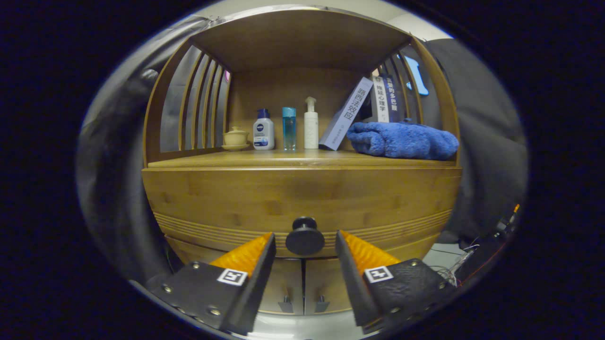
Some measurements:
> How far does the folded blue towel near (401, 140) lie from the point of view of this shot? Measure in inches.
About 6.8 inches.
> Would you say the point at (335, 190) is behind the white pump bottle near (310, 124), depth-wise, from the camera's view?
no
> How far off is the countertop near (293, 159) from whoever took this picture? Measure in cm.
The depth is 17.1 centimetres.
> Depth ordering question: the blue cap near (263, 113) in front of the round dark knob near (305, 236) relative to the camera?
no
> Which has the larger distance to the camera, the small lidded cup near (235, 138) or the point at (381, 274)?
The small lidded cup near (235, 138), by depth.
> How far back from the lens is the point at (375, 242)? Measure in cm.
That's 18.8 centimetres.
